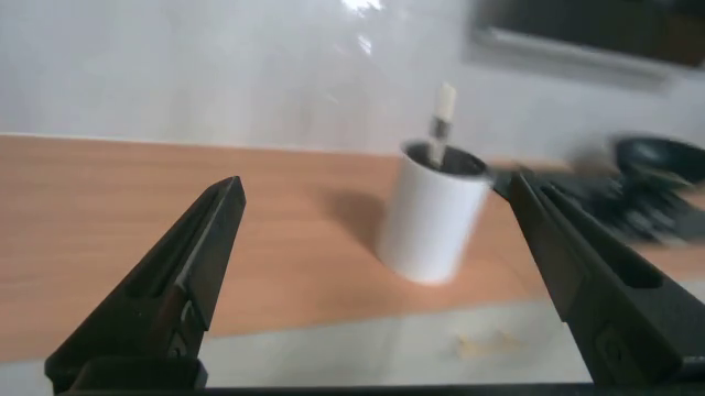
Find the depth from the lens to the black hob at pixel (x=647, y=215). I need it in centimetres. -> Close to 91.5 centimetres.
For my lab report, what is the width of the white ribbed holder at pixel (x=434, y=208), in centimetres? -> About 14.5 centimetres.
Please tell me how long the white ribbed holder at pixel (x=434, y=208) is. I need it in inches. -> Somewhere around 9.0 inches.
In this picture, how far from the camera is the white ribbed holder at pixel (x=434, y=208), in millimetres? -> The depth is 536 millimetres.
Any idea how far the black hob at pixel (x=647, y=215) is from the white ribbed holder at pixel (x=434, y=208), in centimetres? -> Best guess: 75.2 centimetres.
